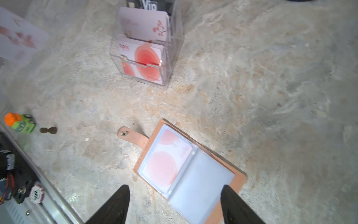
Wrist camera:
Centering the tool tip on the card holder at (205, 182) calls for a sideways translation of fifty millimetres to the right.
